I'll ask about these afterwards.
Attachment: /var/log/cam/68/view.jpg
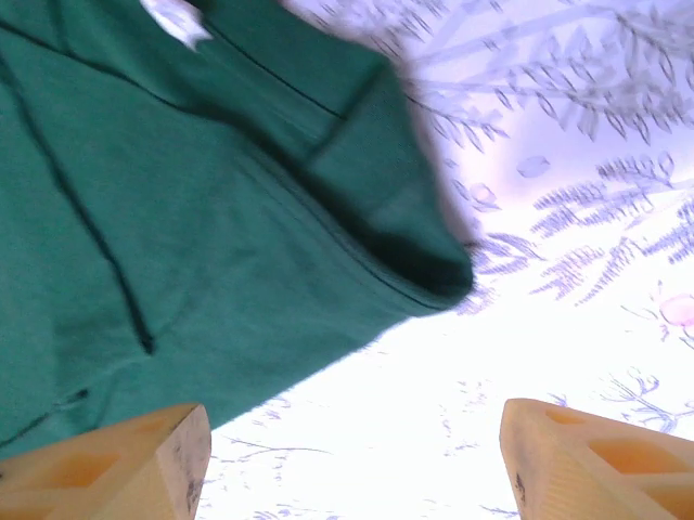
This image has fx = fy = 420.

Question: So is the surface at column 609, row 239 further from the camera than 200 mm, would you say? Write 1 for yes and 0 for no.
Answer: 0

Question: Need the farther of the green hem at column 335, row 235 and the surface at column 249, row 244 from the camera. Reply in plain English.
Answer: Seen from the camera, of the green hem at column 335, row 235 and the surface at column 249, row 244 the further one is the surface at column 249, row 244.

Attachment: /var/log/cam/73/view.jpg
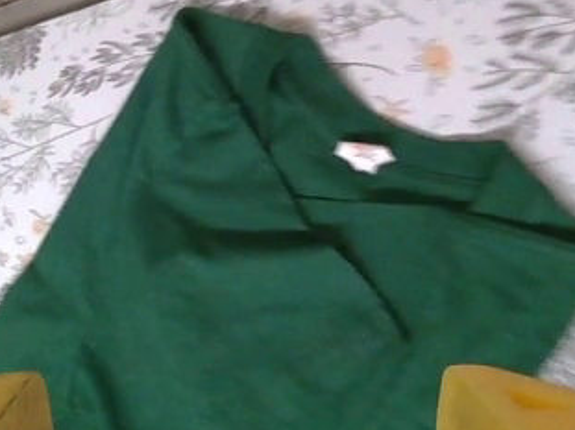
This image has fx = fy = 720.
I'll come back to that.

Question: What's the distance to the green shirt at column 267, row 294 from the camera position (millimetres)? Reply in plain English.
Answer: From where the picture was taken, the green shirt at column 267, row 294 is about 431 mm away.

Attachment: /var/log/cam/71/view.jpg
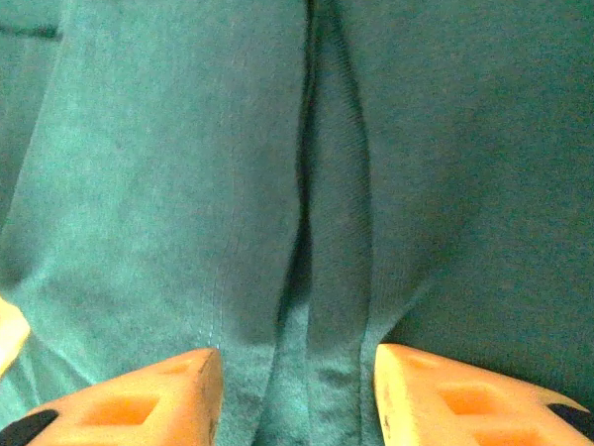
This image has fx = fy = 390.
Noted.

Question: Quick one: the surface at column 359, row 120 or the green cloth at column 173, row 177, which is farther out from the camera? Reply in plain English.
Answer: Comparing the green cloth at column 173, row 177 with the surface at column 359, row 120, the object at greater depth is the green cloth at column 173, row 177.

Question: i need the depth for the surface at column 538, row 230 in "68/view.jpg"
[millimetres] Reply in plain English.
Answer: Measured from the camera, the surface at column 538, row 230 in "68/view.jpg" is 130 mm away.

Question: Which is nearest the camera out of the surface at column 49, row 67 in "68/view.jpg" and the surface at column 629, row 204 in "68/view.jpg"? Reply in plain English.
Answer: Between the surface at column 49, row 67 in "68/view.jpg" and the surface at column 629, row 204 in "68/view.jpg", the one closer to the camera is the surface at column 629, row 204 in "68/view.jpg".

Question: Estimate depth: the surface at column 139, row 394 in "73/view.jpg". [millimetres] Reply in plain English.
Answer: Along the camera's viewing axis, the surface at column 139, row 394 in "73/view.jpg" is 454 mm out.

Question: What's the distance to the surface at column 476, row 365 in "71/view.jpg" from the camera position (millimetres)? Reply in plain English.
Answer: The estimated depth of the surface at column 476, row 365 in "71/view.jpg" from the camera is 76 mm.

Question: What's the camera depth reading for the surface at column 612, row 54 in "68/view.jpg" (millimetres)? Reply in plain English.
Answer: The z-distance from the camera to the surface at column 612, row 54 in "68/view.jpg" is 105 mm.

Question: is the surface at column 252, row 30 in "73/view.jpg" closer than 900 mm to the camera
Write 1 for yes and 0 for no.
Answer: 1

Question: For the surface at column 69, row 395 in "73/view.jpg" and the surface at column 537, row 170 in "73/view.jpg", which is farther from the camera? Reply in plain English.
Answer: When the surface at column 69, row 395 in "73/view.jpg" and the surface at column 537, row 170 in "73/view.jpg" are compared by camera distance, the farther is the surface at column 69, row 395 in "73/view.jpg".

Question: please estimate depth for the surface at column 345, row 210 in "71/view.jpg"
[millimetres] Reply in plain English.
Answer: The distance from the camera to the surface at column 345, row 210 in "71/view.jpg" is 83 mm.

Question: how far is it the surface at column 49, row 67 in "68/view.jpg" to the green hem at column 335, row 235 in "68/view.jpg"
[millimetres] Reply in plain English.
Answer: The surface at column 49, row 67 in "68/view.jpg" and the green hem at column 335, row 235 in "68/view.jpg" are 145 mm apart.

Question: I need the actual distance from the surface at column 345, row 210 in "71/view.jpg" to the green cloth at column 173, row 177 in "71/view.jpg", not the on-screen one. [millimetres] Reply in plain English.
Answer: The green cloth at column 173, row 177 in "71/view.jpg" lies at a distance from the surface at column 345, row 210 in "71/view.jpg" of about 52 mm.

